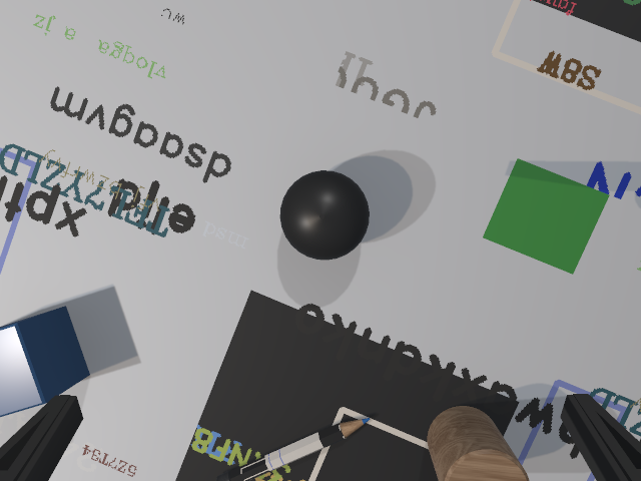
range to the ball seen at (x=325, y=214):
9.1 in
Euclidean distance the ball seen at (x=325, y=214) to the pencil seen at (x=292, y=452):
5.8 in
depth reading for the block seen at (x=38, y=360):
10.1 in
